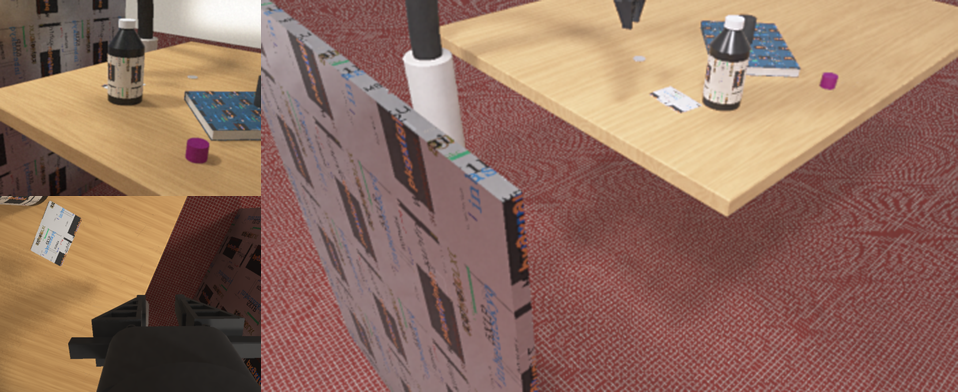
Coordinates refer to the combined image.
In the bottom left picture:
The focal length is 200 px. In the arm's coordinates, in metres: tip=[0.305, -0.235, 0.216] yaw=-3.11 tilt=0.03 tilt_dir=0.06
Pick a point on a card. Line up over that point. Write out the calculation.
Card: pixel (56, 233)
Where the gripper would land: (156, 254)
Offset right in the image ≈ -0.155 m
Offset up in the image ≈ 0.035 m
Image right, in the arm's axes = (cos(yaw), sin(yaw)) = (cos(-3.11), sin(-3.11)) = (-1.000, -0.032)
Image up, in the arm's axes = (-sin(yaw), cos(yaw)) = (0.032, -1.000)
Move = offset right * image right + offset up * image up = -0.155 * (-1.000, -0.032) + 0.035 * (0.032, -1.000) = (0.156, -0.030) m
Target = tip + move = (0.305, -0.235) + (0.156, -0.030) = (0.461, -0.265) m
Length of the move = sqrt(0.156^2 + (-0.030)^2) = 0.159 m
Already lined up (within 0.02 m)? 0.159 >= 0.02, so no
